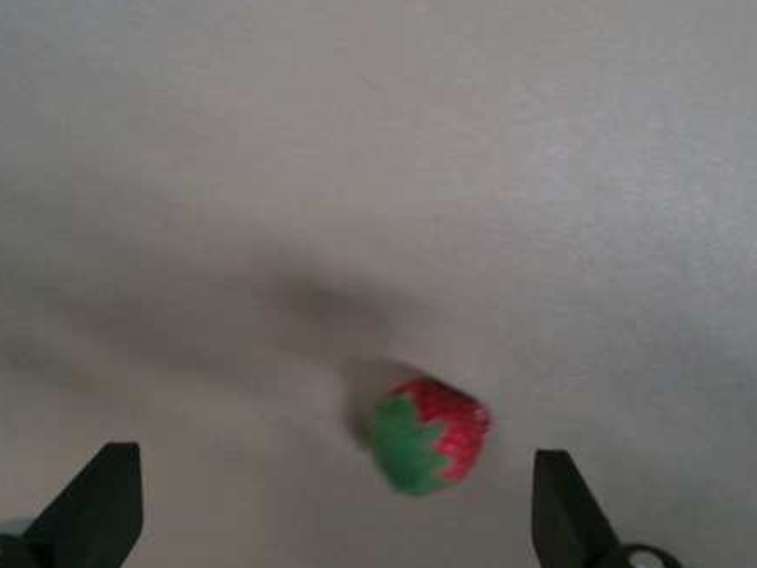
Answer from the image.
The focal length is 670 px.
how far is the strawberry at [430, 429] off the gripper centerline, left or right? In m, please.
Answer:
0.025 metres to the right
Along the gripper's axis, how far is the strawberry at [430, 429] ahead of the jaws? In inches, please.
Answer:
approx. 1.2 inches
